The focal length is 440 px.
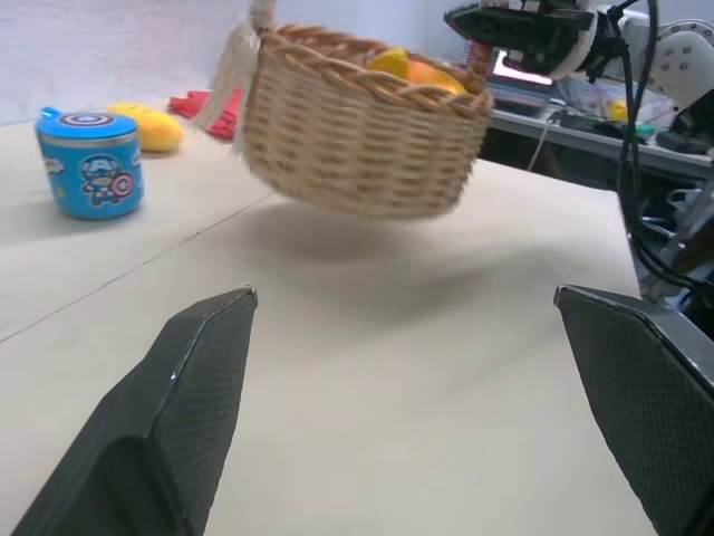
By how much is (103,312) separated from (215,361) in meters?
0.26

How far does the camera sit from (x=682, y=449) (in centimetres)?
6.2

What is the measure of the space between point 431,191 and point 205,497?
11.39 inches

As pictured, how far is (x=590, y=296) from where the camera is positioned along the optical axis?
0.290ft

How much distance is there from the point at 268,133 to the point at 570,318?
27.6cm

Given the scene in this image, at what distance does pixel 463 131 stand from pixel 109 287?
0.28 m

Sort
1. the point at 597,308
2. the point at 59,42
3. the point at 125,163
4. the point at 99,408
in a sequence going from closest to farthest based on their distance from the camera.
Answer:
the point at 99,408 < the point at 597,308 < the point at 125,163 < the point at 59,42

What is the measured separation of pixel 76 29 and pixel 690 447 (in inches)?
32.17

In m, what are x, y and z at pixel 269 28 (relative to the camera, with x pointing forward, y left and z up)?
(0.317, 0.064, 0.176)

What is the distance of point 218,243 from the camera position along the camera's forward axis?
0.38 meters

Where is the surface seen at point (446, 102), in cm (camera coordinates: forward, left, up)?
(29.0, -5.9, 11.1)

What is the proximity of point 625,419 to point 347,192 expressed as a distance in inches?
10.21

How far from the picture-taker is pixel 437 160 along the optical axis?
0.32 metres

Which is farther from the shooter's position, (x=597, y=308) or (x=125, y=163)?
(x=125, y=163)

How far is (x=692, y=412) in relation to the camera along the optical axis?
2.38 inches

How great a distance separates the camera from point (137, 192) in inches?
15.91

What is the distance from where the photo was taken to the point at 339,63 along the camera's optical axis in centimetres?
27.6

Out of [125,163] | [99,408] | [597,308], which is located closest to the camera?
[99,408]

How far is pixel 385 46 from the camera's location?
0.39 metres

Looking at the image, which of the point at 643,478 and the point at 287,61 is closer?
the point at 643,478

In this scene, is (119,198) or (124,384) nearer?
(124,384)

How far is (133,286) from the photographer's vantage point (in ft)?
1.04

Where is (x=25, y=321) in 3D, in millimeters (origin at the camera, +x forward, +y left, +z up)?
(272, 209, -32)
